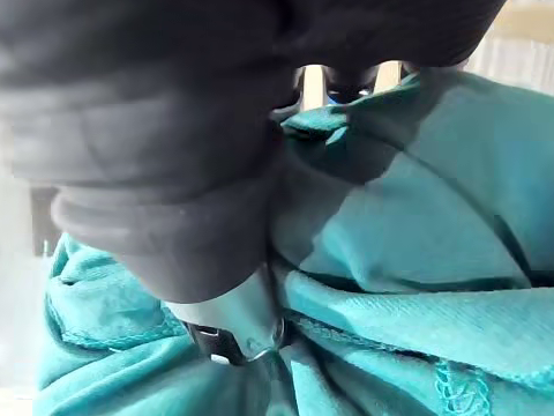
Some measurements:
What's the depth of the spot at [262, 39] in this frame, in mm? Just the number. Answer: 52
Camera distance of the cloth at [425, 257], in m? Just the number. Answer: 0.07
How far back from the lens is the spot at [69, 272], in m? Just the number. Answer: 0.11
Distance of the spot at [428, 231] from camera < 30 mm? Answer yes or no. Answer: No
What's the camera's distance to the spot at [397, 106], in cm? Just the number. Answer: 8
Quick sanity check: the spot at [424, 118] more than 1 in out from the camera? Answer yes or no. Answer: Yes
